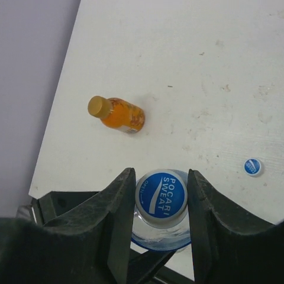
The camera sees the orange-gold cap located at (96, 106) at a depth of 48.1cm.
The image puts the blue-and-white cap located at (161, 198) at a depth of 13.7cm.
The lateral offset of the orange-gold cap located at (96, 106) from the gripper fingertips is 12.6cm to the left.
